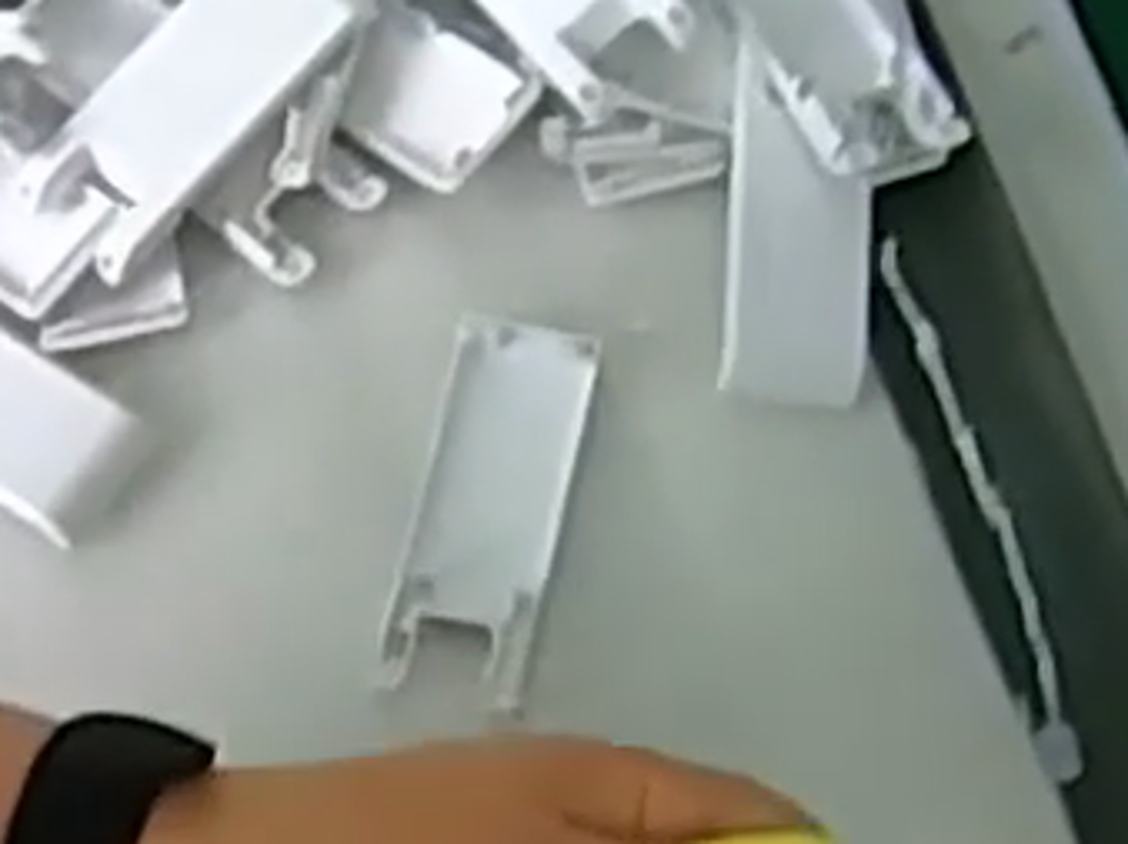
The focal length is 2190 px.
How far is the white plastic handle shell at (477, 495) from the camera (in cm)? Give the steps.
Edges: (579, 334), (489, 717)
True size ≈ 10.4 cm
Size in the image = √((579 − 489)² + (717 − 334)²) = 393 px
Distance from the camera = focal length × true size ÷ size in the image = 2190 × 10.4 ÷ 393 = 58.0 cm
